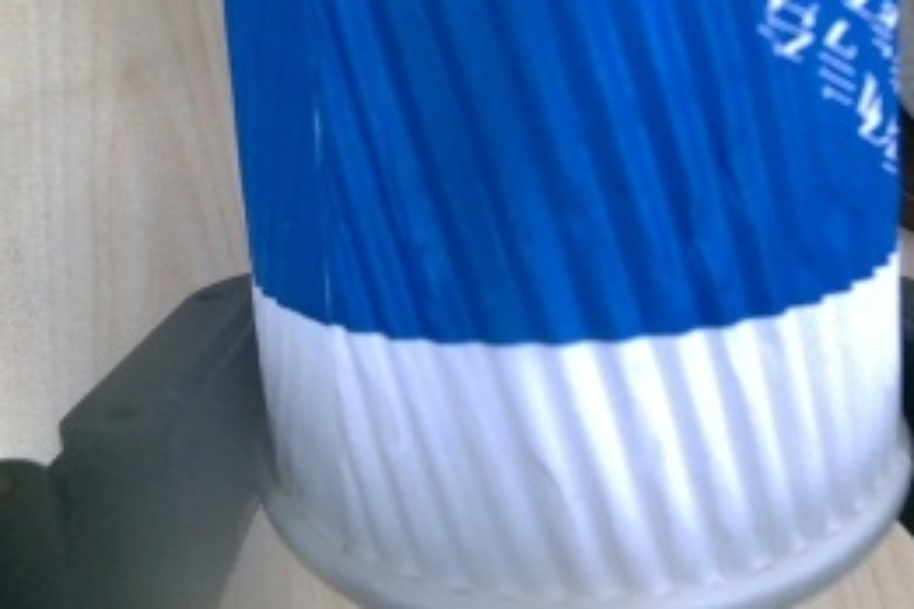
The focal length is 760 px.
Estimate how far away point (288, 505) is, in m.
0.074
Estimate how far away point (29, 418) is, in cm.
15.6
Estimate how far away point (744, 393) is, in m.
0.060
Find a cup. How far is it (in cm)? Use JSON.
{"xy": [572, 201], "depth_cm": 5.5}
